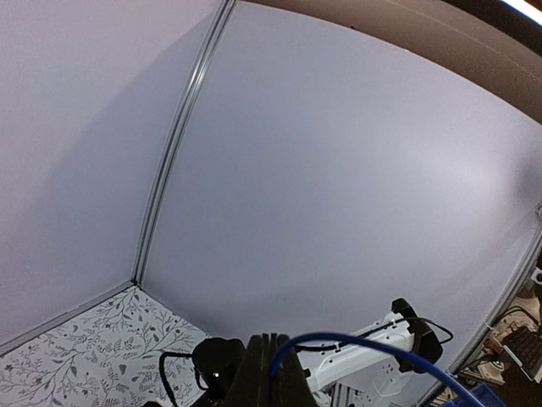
Query: Depth estimate for point column 487, row 58, please.
[1] 181 centimetres [2] 106 centimetres
Result: 1
Query: Range to point column 282, row 124?
[1] 42 centimetres [2] 71 centimetres
Result: 2
Query: Tell me how far it is between point column 311, row 150 and point column 71, row 86.
[1] 129 centimetres [2] 84 centimetres [3] 36 centimetres [4] 55 centimetres
Result: 4
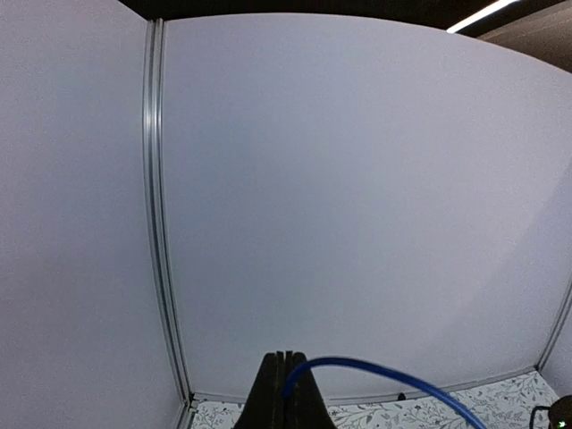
Query: Depth estimate for point column 273, row 126, please.
[1] 30 centimetres [2] 111 centimetres [3] 58 centimetres
Result: 3
Query: Range to point column 394, row 225?
[1] 118 centimetres [2] 62 centimetres
Result: 2
Query: Tell me how far it is between point column 403, row 364 and point column 67, row 112.
[1] 91 centimetres [2] 158 centimetres
Result: 1
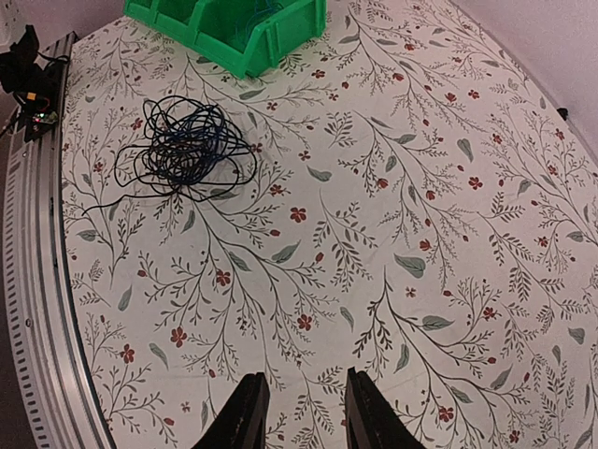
Query: Depth estimate for point column 96, row 297, please.
[1] 29 centimetres [2] 44 centimetres
Result: 1
Query: Range to point column 249, row 372?
[1] 16 centimetres [2] 27 centimetres
Result: 2
Query: Tell me how far it is between point column 475, row 98 and point column 355, row 407.
[1] 66 centimetres [2] 106 centimetres [3] 168 centimetres [4] 42 centimetres
Result: 4
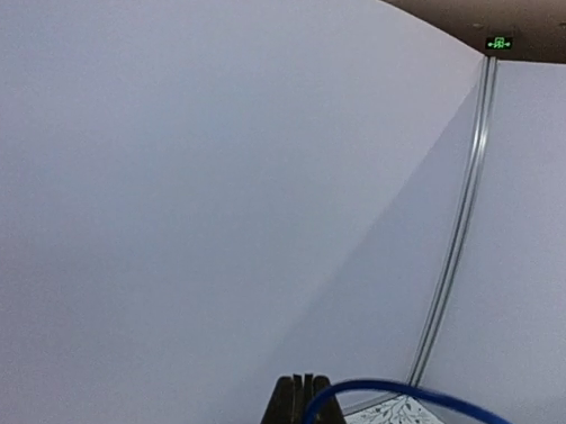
Query: Depth estimate for point column 491, row 93, please.
[1] 40 centimetres [2] 83 centimetres [3] 28 centimetres [4] 57 centimetres
Result: 2
Query: Range to point column 546, row 346?
[1] 108 centimetres [2] 68 centimetres
Result: 2
Query: Tell me how far it is between point column 212, row 51 and point column 96, row 235.
[1] 53 centimetres [2] 33 centimetres
Result: 2
